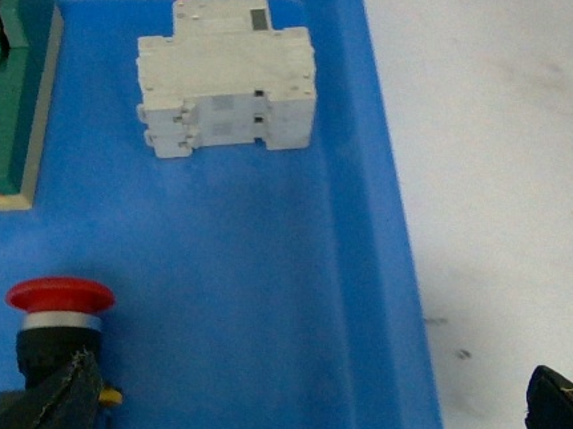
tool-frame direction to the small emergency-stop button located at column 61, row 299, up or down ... down
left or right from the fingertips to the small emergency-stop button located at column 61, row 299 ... left
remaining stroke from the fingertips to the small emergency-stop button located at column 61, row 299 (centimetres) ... 7.4
